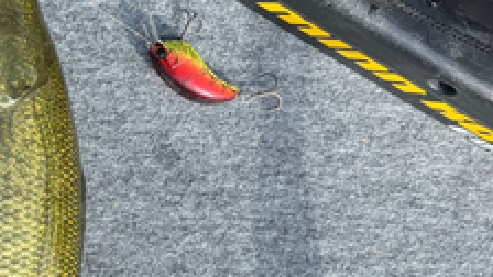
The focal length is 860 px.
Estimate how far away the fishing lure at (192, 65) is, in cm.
48.5
